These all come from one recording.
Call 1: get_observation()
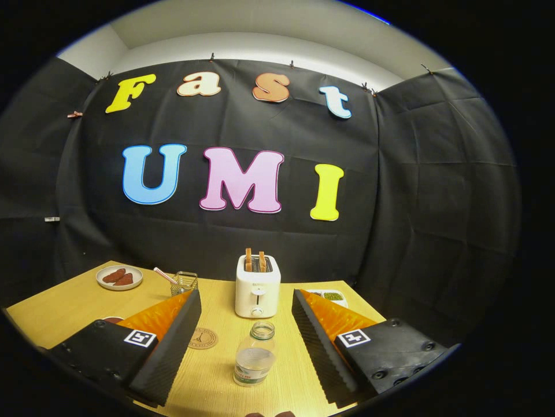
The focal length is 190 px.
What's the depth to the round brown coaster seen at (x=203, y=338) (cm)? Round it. 31 centimetres
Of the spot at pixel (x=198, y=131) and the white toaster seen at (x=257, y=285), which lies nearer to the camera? The white toaster seen at (x=257, y=285)
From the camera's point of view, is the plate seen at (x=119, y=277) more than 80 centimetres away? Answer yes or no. No
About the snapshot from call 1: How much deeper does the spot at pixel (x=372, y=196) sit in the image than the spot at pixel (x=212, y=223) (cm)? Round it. 18 centimetres
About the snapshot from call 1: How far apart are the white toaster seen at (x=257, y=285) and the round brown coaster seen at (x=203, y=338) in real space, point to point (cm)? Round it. 21 centimetres
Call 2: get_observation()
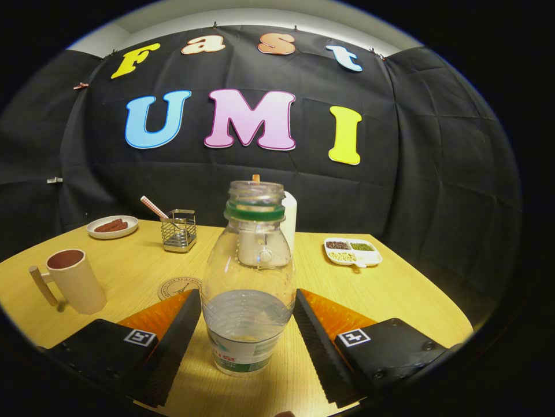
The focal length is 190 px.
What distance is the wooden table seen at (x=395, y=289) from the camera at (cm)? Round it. 30 centimetres
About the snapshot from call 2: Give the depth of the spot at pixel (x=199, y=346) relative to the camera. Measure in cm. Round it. 16 centimetres
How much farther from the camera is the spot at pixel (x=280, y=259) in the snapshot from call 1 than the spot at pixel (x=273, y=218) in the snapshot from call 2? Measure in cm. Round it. 69 centimetres
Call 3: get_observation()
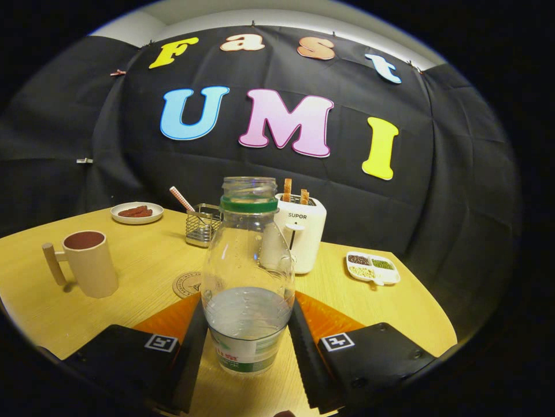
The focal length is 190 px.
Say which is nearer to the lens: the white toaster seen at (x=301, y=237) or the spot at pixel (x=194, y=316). The spot at pixel (x=194, y=316)
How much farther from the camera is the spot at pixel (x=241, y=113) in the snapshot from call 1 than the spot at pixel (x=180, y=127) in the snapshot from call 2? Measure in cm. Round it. 15 centimetres
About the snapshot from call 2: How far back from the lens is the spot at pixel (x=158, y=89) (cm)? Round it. 55 centimetres
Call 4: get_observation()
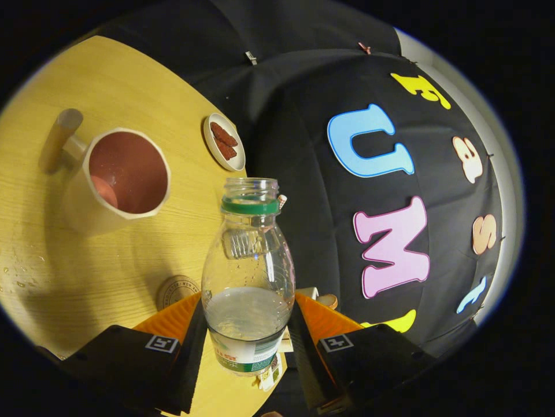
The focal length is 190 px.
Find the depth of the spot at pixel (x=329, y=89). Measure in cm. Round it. 64 centimetres
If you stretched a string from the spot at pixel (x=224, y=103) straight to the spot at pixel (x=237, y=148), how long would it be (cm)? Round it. 40 centimetres
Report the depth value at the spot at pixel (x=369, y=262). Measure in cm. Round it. 55 centimetres
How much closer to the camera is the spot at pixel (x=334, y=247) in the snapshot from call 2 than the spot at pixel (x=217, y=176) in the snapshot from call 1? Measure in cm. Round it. 25 centimetres
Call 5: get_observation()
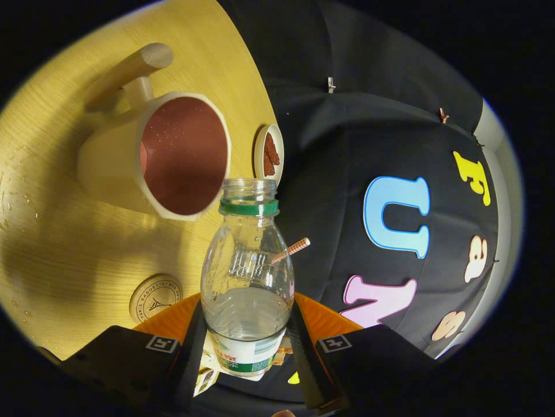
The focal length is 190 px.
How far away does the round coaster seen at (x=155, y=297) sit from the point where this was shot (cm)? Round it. 18 centimetres
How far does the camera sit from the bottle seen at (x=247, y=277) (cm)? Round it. 9 centimetres
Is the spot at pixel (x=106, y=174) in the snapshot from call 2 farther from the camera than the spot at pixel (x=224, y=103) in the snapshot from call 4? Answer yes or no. No
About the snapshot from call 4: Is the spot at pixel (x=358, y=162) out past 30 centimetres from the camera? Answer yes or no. Yes
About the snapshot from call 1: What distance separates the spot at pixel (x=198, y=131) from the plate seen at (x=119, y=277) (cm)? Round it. 77 centimetres
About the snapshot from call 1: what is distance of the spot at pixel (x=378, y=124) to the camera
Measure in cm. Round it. 91 centimetres
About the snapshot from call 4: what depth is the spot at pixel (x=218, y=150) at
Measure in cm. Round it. 46 centimetres
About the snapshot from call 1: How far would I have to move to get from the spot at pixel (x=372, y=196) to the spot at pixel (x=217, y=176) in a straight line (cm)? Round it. 76 centimetres
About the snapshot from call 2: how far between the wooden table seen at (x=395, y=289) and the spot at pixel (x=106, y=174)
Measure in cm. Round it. 114 centimetres
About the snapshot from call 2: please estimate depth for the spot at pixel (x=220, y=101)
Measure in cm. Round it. 60 centimetres
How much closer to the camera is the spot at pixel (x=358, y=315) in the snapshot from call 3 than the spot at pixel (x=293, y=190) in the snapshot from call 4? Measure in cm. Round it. 37 centimetres
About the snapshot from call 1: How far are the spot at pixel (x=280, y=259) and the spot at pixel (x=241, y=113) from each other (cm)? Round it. 77 centimetres
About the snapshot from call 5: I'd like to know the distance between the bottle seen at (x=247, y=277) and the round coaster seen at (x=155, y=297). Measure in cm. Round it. 18 centimetres
